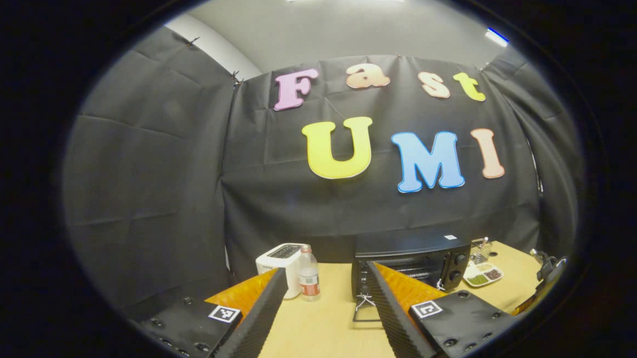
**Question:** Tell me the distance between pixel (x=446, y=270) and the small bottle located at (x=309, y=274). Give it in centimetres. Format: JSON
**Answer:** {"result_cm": 43.4}

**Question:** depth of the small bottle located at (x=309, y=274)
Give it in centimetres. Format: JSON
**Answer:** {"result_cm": 46.6}

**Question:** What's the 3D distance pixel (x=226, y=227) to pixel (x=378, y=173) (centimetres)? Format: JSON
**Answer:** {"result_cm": 92.0}

